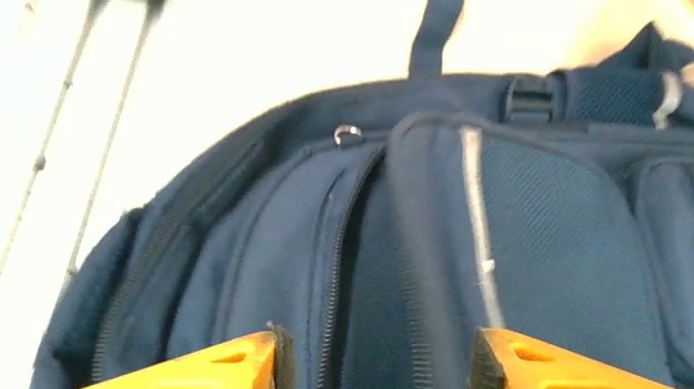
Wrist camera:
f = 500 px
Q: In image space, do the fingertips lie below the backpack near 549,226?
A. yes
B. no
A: A
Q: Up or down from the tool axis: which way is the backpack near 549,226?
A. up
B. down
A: B
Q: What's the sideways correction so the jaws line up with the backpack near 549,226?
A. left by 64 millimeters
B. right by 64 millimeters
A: B
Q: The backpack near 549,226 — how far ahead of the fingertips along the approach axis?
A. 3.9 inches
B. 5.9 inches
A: A
